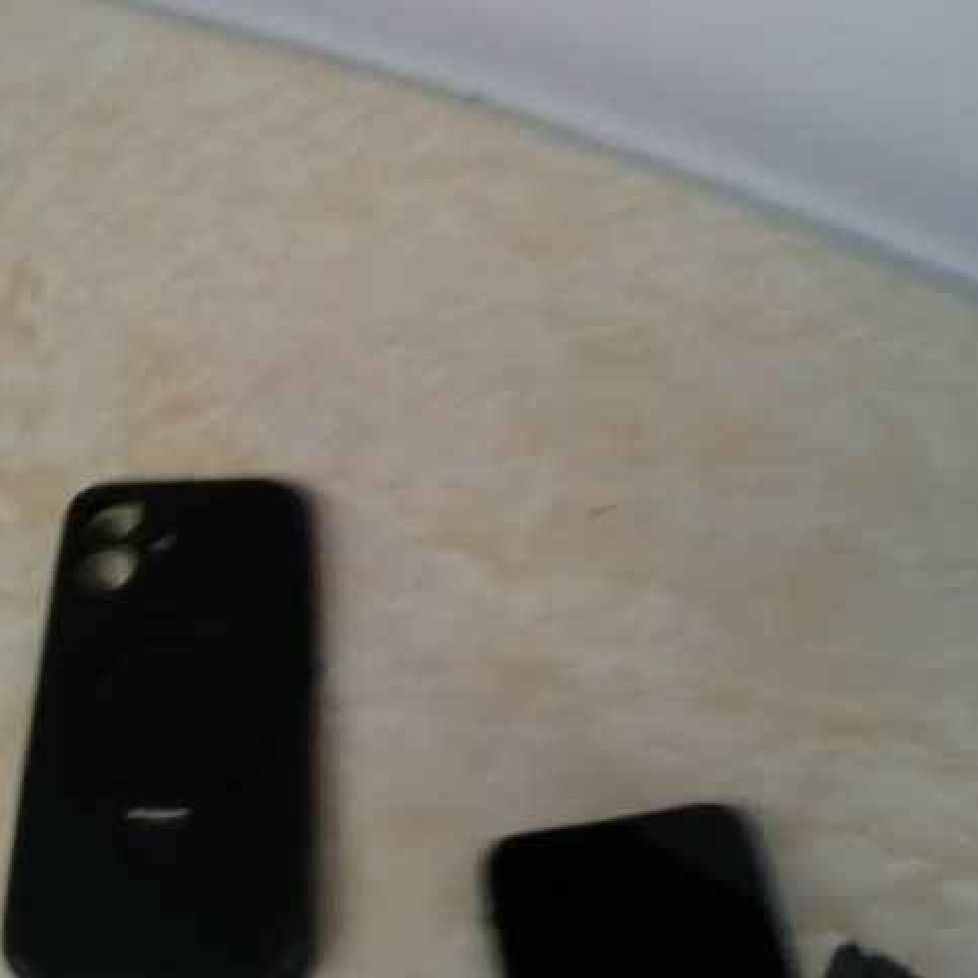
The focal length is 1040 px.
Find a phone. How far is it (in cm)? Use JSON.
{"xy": [164, 860], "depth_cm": 24.0}
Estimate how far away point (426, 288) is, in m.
0.384
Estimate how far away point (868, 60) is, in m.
0.375
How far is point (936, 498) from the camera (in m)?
0.316
